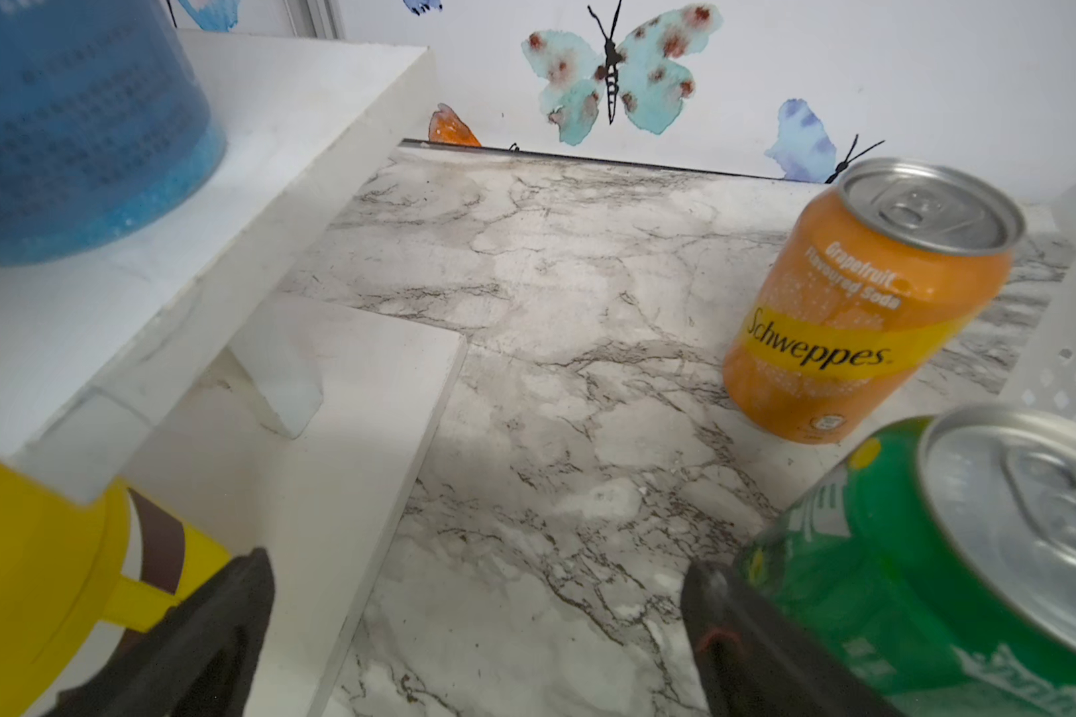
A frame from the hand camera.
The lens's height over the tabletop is 8.5 in.
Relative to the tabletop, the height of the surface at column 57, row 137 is 7.1 in.
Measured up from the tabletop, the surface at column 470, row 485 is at 0.0 in.
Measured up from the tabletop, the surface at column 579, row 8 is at 4.0 in.
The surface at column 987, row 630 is 4.1 in above the tabletop.
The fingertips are 4.4 in off the tabletop.
